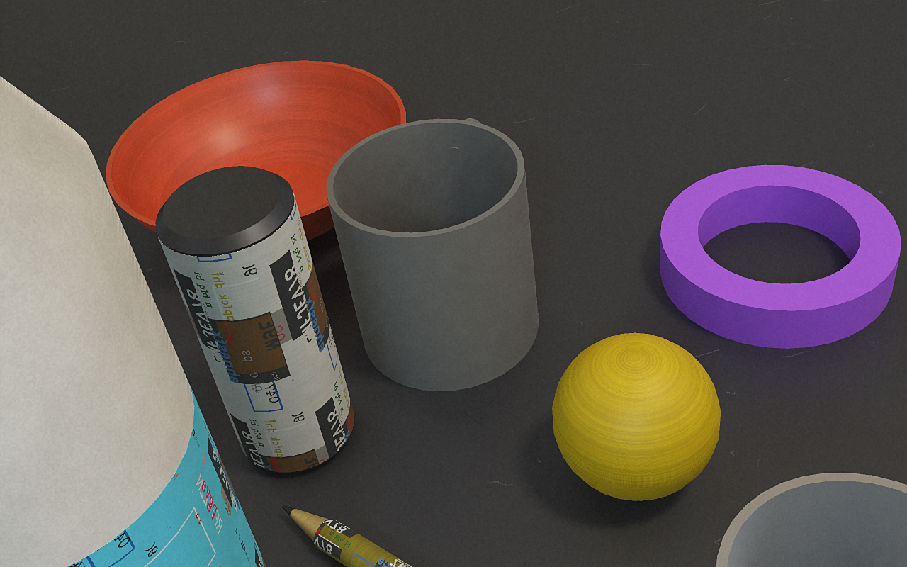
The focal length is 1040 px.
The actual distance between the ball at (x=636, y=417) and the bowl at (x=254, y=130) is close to 35.7cm.
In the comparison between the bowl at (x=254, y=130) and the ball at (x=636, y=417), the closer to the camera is the ball.
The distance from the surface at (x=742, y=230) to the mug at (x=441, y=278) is 19.1cm.
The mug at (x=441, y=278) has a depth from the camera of 44.1cm.
